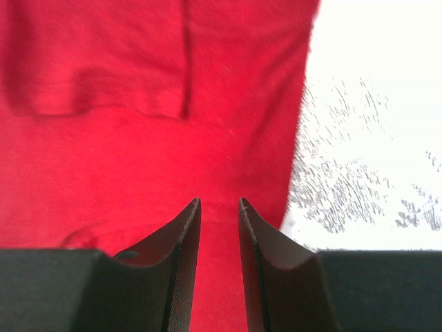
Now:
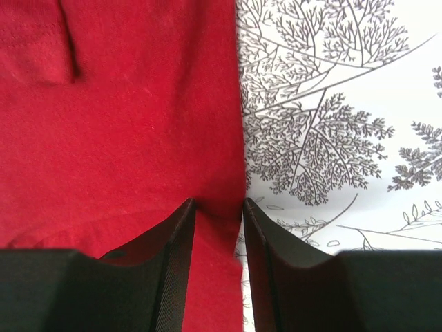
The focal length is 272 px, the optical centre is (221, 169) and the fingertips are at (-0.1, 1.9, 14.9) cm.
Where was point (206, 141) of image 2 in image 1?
[263, 173]
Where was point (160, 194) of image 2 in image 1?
[217, 208]
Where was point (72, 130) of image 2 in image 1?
[165, 150]
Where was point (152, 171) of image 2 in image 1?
[216, 190]
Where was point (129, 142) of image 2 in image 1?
[206, 166]
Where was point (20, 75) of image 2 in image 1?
[148, 109]
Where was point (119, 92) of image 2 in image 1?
[210, 130]
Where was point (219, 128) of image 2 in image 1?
[275, 165]
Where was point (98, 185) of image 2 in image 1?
[167, 195]
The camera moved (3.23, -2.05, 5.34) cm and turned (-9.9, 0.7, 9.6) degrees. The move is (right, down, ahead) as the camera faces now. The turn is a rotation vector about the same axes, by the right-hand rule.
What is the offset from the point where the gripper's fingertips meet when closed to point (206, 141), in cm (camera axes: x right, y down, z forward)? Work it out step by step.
In image 1: (263, 173)
Lens distortion: small
Corrected for the turn = (263, 173) rotated by (9.9, -0.7, -9.6) degrees = (256, 119)
Parallax in x = 256 - 206 = 50 px
Pixels from centre = 256 - 221 = 35 px
Depth = (focal length × move right - pixels from centre × move ahead) / parallax = (272 × 3.23 - 35 × 5.34) / 50 = (878.56 - 186.9) / 50 = 691.66 / 50 = 13.8 cm
Right of the camera = (x - centre x) × depth / focal length = (206 - 221) × 13.8 / 272 = -0.8 cm
Down from the camera = (y - centre y) × depth / focal length = (141 - 169) × 13.8 / 272 = -1.4 cm
Offset = (right, down, depth) - fingertips = (-0.8, -1.4, 13.8) - (-0.1, 1.9, 14.9) = (-0.7, -3.3, -1.1) cm
Between the fingers? no
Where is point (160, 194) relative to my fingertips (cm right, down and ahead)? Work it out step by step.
In image 1: (217, 208)
Lens distortion: small
Corrected for the turn = (217, 208) rotated by (9.9, -0.7, -9.6) degrees = (216, 161)
Parallax in x = 216 - 160 = 56 px
Pixels from centre = 216 - 221 = -5 px
Depth = (focal length × move right - pixels from centre × move ahead) / parallax = (272 × 3.23 - (-5) × 5.34) / 56 = (878.56 - (-26.7)) / 56 = 905.26 / 56 = 16.2 cm
Right of the camera = (x - centre x) × depth / focal length = (160 - 221) × 16.2 / 272 = -3.6 cm
Down from the camera = (y - centre y) × depth / focal length = (194 - 169) × 16.2 / 272 = 1.5 cm
Offset = (right, down, depth) - fingertips = (-3.6, 1.5, 16.2) - (-0.1, 1.9, 14.9) = (-3.5, -0.4, 1.3) cm
Between the fingers? maybe
